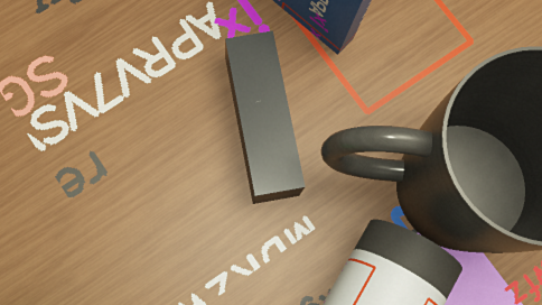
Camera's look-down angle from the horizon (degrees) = 75
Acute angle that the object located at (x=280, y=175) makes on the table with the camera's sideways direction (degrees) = 79
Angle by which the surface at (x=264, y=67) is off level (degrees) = 0
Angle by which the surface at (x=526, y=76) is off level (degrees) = 88
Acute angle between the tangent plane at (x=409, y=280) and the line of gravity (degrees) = 89
